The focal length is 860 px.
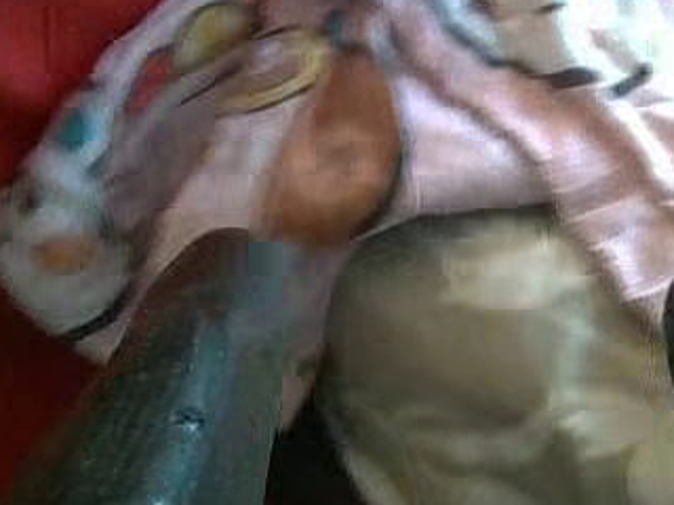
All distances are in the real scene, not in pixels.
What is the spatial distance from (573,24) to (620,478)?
0.841ft

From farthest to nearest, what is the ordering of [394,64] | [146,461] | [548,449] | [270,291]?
[394,64] > [548,449] > [270,291] > [146,461]

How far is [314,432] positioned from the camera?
1.917ft

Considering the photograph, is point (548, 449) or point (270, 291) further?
point (548, 449)

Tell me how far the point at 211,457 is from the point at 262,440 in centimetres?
1.9

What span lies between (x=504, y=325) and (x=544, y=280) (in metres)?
0.031

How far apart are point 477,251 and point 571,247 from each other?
5.0 centimetres

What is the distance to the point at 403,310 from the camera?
18.23 inches

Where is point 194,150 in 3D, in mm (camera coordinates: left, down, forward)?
(77, -56, 477)

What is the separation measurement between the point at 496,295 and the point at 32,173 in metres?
0.261

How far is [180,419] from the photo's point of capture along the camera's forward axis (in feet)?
0.214

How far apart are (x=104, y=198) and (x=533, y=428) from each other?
0.264m

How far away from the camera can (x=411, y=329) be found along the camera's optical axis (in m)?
0.461

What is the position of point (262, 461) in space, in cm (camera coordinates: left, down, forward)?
(0.7, 2.1, 8.6)

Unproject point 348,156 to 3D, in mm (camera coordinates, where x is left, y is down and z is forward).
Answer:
(-6, -49, 437)

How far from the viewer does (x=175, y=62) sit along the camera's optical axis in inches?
20.10

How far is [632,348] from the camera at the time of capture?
1.341 feet

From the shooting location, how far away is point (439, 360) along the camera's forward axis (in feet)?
1.478

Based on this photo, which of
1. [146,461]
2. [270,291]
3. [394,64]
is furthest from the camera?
[394,64]

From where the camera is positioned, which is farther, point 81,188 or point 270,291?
point 81,188

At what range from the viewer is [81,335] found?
50.4 centimetres

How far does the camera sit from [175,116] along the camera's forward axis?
1.654 feet
